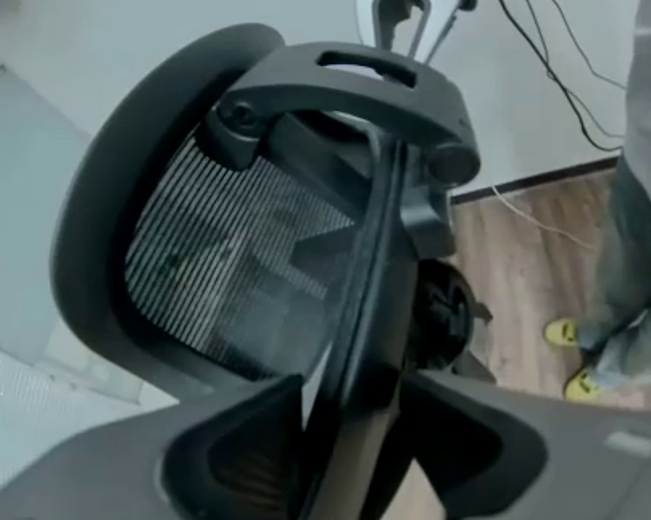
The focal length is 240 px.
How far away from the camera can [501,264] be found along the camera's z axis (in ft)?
3.226

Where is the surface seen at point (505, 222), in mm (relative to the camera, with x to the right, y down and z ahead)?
(923, -192, 1061)

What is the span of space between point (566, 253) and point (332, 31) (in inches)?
52.87

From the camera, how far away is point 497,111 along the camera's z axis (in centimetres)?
81.0

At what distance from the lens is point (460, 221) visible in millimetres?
1236

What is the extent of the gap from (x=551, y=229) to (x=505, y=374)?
0.720 metres

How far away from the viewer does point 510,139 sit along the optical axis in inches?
35.10

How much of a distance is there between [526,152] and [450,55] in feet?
2.059

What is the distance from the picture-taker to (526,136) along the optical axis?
33.50 inches

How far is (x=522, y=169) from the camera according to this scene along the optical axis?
0.993 m

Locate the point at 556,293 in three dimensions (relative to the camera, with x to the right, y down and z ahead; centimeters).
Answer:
(97.2, 14.8, 77.3)

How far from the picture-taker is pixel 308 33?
0.708 m

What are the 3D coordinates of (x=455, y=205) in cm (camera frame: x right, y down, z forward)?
(76.4, -32.6, 130.3)

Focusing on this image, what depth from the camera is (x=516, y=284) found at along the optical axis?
2.969 ft

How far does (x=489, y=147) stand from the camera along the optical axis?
3.154ft
